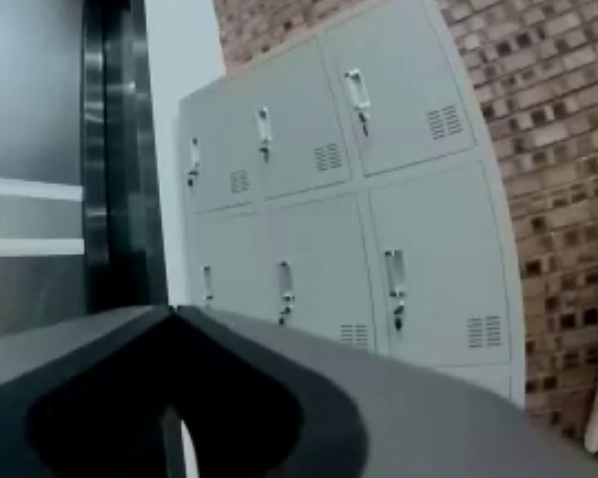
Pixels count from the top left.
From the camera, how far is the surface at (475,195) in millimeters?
662
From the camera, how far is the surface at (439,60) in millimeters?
632
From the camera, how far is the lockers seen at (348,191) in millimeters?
800
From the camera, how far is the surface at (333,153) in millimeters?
803
